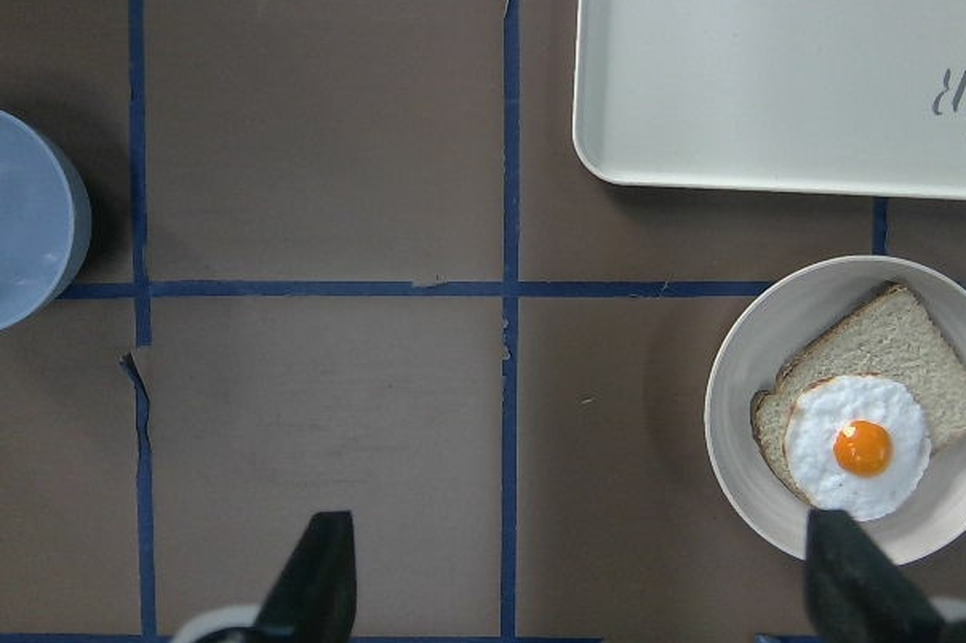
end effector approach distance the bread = 30 cm.
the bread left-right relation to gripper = Right.
